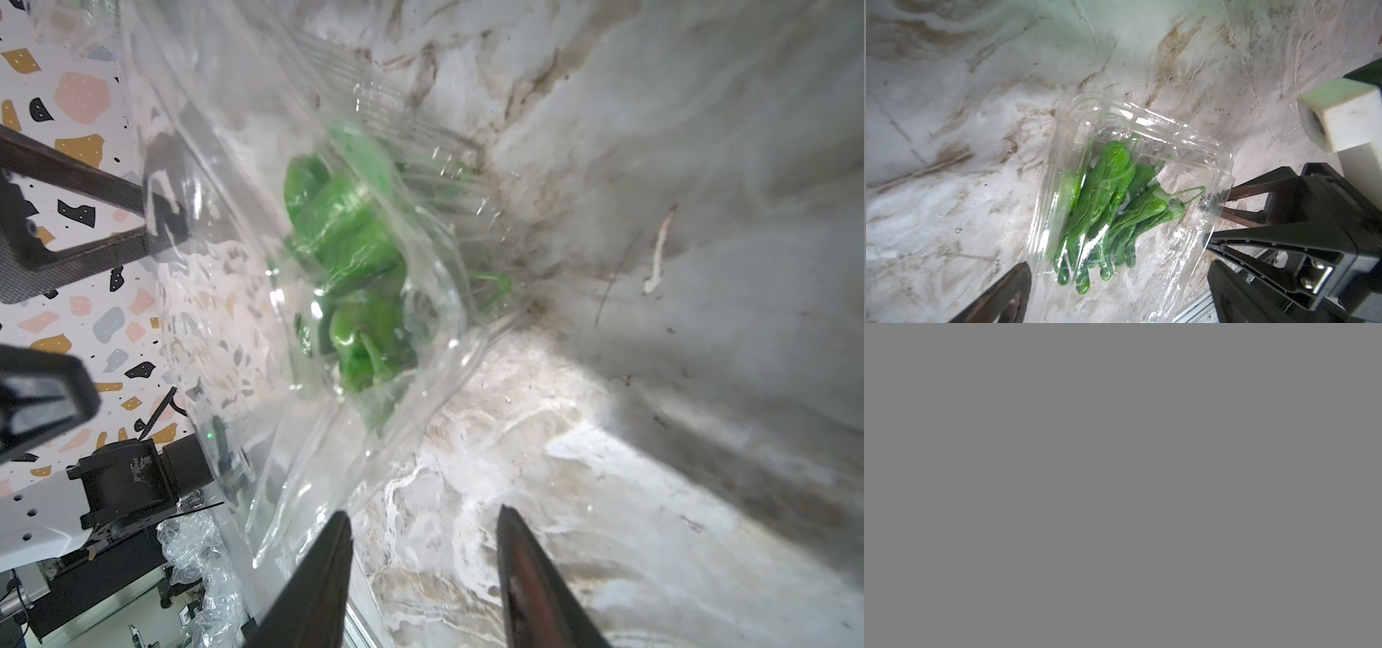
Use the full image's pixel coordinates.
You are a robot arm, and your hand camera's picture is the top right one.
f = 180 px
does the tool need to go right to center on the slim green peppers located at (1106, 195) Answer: No
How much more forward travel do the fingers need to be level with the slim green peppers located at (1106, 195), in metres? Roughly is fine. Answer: 0.05
